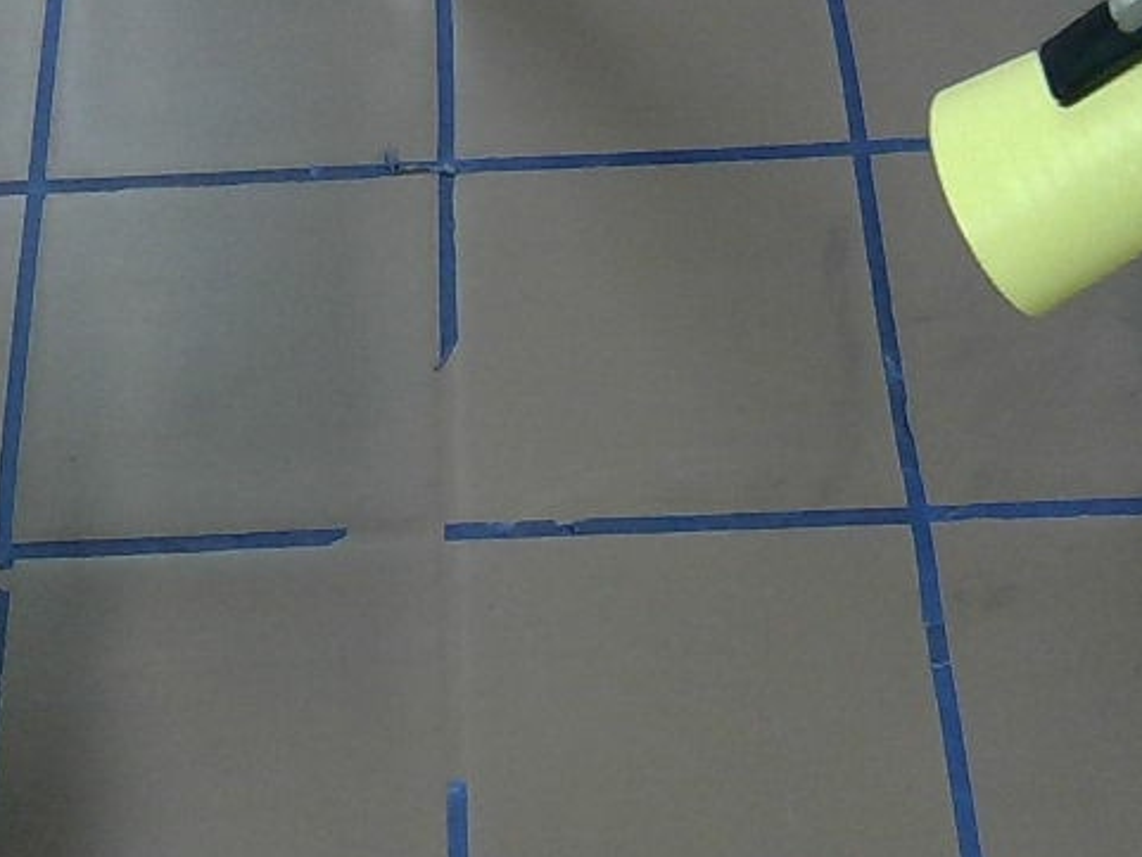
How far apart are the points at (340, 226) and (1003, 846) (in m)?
0.50
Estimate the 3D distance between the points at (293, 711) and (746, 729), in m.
0.23
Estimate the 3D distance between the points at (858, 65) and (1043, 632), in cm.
37.1
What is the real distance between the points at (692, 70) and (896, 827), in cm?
47.2
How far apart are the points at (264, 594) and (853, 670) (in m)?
0.30
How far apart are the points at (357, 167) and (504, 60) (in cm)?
11.7
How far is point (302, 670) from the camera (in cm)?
85.9
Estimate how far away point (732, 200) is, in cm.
95.5
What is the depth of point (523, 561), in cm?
87.2
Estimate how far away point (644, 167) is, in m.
0.98
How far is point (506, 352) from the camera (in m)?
0.93
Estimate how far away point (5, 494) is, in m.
0.91
